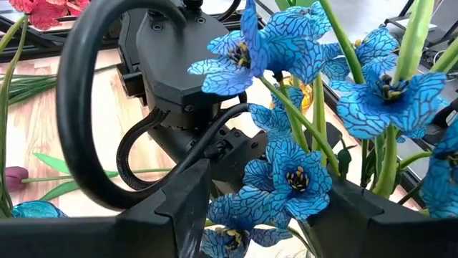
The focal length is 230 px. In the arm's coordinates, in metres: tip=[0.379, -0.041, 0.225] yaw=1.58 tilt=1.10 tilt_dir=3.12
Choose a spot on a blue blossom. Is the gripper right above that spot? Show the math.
Blue blossom: pixel (237, 211)
Where the gripper would land: below the picture
Offset right in the picture: about -0.007 m
Offset up in the picture: about -0.018 m, ignoring height (the point only appears above the landing spot because of the viewpoint)
Picture right, in the arm's axes = (cos(yaw), sin(yaw)) = (cos(1.58), sin(1.58)) = (-0.009, 1.000)
Picture up, in the arm's axes = (-sin(yaw), cos(yaw)) = (-1.000, -0.009)
Move = offset right * picture right + offset up * picture up = -0.007 * (-0.009, 1.000) + (-0.018) * (-1.000, -0.009) = (0.018, -0.007) m
New position = tip + move = (0.379, -0.041) + (0.018, -0.007) = (0.397, -0.048) m
Length of the move = sqrt(0.018^2 + (-0.007)^2) = 0.019 m
Lined up (within 0.02 m)? 0.019 < 0.02, so yes
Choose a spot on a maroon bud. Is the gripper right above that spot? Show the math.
Maroon bud: pixel (16, 173)
Where the gripper would land: below the picture
Offset right in the picture: about -0.285 m
Offset up in the picture: about 0.102 m
Picture right, in the arm's axes = (cos(yaw), sin(yaw)) = (cos(1.58), sin(1.58)) = (-0.009, 1.000)
Picture up, in the arm's axes = (-sin(yaw), cos(yaw)) = (-1.000, -0.009)
Move = offset right * picture right + offset up * picture up = -0.285 * (-0.009, 1.000) + 0.102 * (-1.000, -0.009) = (-0.099, -0.286) m
New position = tip + move = (0.379, -0.041) + (-0.099, -0.286) = (0.280, -0.327) m
Length of the move = sqrt((-0.099)^2 + (-0.286)^2) = 0.303 m
Lined up (within 0.02 m)? 0.303 >= 0.02, so no
